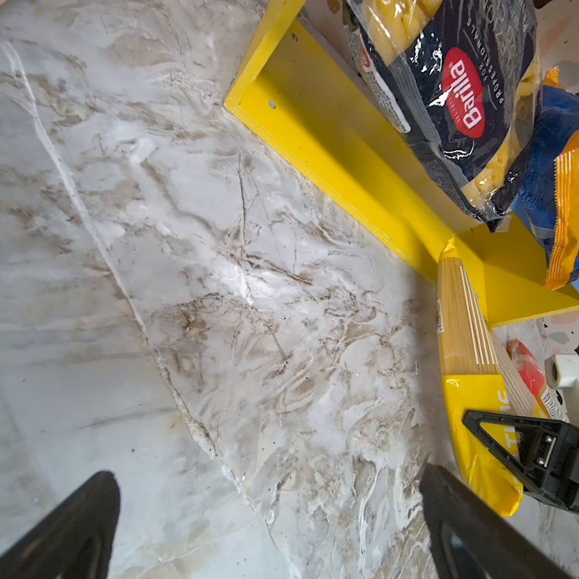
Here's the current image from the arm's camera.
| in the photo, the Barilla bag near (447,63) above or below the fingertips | Above. |
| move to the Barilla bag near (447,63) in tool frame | Right 11.3 cm, up 12.3 cm and forward 18.4 cm. |
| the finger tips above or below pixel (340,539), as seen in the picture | Above. |
